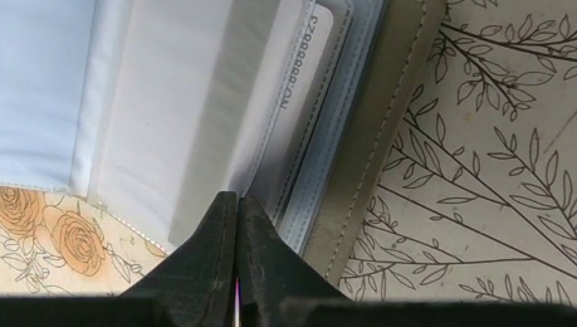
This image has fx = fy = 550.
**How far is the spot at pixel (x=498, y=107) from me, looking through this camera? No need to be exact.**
About 128 mm

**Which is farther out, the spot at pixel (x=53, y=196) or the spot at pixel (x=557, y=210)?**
The spot at pixel (x=53, y=196)

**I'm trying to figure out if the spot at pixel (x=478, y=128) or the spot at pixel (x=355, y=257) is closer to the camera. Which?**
The spot at pixel (x=478, y=128)

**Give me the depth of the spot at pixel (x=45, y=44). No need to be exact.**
About 155 mm

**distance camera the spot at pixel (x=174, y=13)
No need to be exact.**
About 145 mm

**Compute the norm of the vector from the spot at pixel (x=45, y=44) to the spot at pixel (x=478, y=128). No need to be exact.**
About 122 mm

